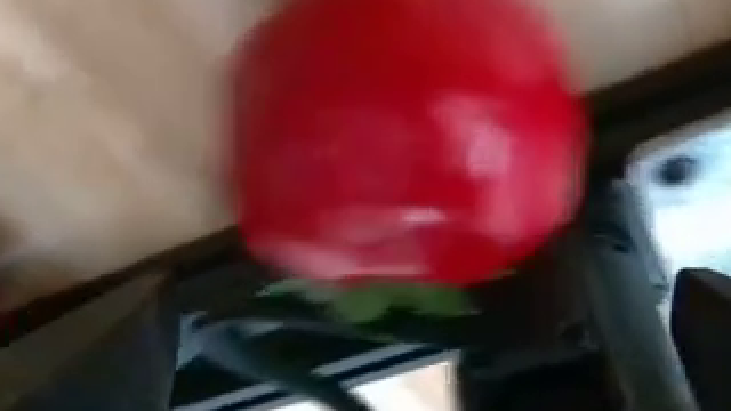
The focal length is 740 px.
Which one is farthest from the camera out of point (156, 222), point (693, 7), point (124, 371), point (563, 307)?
point (156, 222)

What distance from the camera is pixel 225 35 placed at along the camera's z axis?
17.1cm

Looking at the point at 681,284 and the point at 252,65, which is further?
the point at 252,65

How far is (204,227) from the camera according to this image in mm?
220

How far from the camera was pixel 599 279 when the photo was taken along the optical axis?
16.0cm

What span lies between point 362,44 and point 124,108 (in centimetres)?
8.8

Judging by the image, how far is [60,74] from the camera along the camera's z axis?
0.18 metres

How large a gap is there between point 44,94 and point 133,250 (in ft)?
0.20

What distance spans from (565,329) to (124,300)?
0.09 metres

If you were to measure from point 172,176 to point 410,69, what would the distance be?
0.10 m

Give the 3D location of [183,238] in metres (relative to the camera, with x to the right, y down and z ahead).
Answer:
(-0.055, 0.010, 0.224)

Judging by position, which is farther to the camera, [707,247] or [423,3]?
[707,247]

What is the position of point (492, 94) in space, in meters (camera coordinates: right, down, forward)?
(0.021, -0.018, 0.121)

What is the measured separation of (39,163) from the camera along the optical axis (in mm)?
197

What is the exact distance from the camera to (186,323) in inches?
8.38

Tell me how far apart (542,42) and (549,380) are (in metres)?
0.07

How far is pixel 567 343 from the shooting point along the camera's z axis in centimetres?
15.1

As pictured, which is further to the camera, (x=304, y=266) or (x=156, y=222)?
(x=156, y=222)

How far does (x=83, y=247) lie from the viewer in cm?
22.4

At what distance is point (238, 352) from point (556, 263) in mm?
104

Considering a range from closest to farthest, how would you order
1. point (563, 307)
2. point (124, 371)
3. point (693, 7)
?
point (124, 371), point (563, 307), point (693, 7)

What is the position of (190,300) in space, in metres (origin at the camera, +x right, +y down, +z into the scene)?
(-0.050, 0.027, 0.214)

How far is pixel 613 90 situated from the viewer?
0.19m
